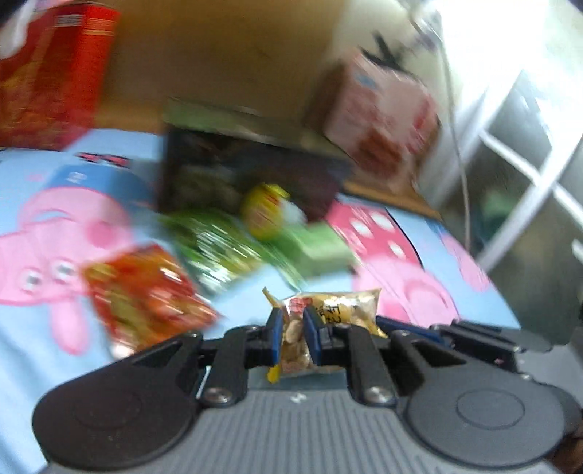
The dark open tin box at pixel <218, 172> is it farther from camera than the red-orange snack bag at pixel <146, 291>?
Yes.
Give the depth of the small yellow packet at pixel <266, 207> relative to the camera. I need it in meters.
0.237 m.
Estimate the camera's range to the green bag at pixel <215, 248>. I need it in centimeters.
20.5 cm.
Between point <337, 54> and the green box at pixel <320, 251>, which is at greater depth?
Point <337, 54>.
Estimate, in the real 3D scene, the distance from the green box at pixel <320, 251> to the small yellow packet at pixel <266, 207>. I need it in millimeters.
61 mm.
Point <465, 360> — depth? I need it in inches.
2.7 in.
